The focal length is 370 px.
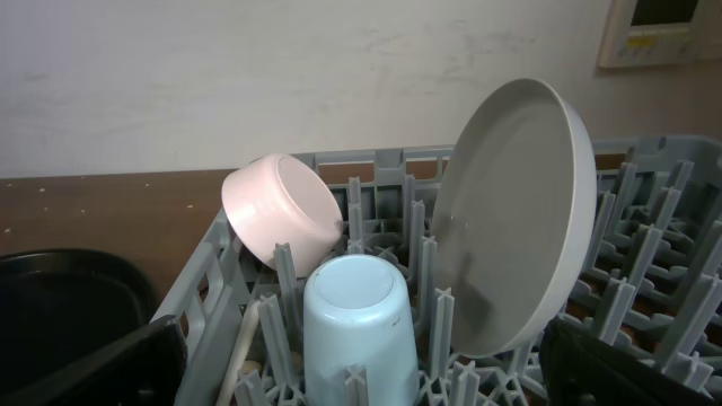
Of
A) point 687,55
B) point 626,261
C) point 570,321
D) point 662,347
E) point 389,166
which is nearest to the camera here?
point 662,347

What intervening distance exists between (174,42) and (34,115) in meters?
0.288

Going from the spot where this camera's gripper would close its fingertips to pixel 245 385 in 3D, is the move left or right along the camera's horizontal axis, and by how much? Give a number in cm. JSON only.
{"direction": "left", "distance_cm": 5.3}

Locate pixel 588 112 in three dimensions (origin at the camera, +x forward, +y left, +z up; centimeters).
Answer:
(59.0, -37.4, 14.7)

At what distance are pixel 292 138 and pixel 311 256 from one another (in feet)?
1.147

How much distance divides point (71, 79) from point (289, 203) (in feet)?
1.728

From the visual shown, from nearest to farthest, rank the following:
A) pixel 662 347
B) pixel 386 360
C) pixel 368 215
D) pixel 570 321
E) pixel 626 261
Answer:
pixel 386 360
pixel 662 347
pixel 570 321
pixel 626 261
pixel 368 215

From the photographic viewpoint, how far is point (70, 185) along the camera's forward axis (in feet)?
2.041

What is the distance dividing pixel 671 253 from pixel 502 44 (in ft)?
1.159

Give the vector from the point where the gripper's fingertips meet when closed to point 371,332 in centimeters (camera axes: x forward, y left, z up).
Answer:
(9.2, -0.7, -3.1)

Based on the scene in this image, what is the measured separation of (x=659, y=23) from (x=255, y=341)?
66.6 cm

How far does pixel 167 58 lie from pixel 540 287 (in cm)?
60.0

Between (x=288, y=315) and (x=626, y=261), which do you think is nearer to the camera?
(x=288, y=315)

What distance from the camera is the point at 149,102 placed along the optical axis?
1.949 feet

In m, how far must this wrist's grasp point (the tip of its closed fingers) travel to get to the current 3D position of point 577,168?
0.139

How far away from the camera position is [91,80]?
579 millimetres

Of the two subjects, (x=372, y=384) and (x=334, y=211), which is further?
(x=334, y=211)

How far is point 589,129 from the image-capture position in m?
0.604

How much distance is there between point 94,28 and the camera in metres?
0.542

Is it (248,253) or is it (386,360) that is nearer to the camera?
(386,360)

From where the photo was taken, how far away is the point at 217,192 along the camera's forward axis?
56.8cm

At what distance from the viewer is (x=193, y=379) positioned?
22.0 cm

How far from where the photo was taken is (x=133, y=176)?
2.102 feet

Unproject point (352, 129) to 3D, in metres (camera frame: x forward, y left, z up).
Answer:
(0.610, 0.009, 0.122)

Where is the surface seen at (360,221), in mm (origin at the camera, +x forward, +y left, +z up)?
(377, -3, -19)

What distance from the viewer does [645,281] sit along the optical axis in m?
0.322

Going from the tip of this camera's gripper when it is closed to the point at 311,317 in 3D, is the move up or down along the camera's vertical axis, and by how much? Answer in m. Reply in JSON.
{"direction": "down", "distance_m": 0.027}
